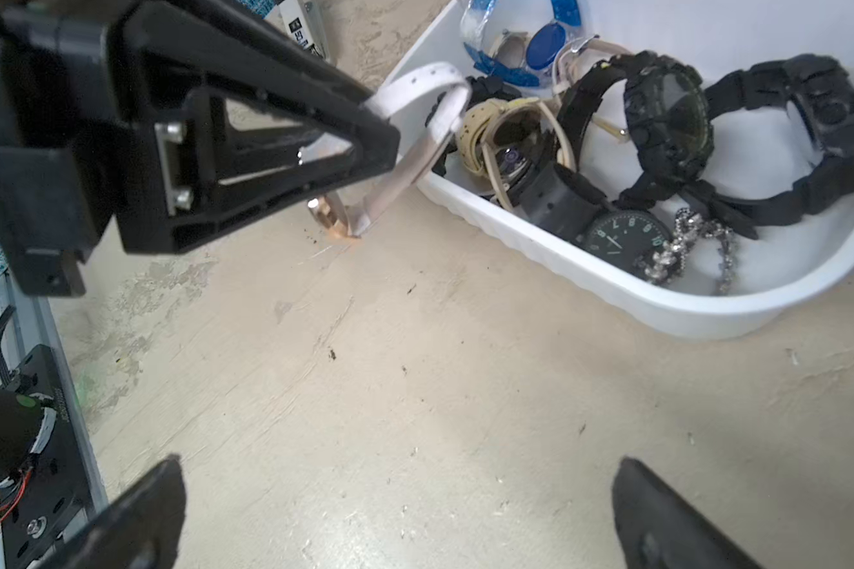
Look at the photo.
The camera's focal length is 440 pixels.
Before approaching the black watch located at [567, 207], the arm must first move 7.3 centimetres right and 1.5 centimetres up.
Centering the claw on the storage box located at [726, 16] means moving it 16.9 centimetres right and 8.5 centimetres up.
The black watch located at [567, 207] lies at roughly 19.2 centimetres from the camera.
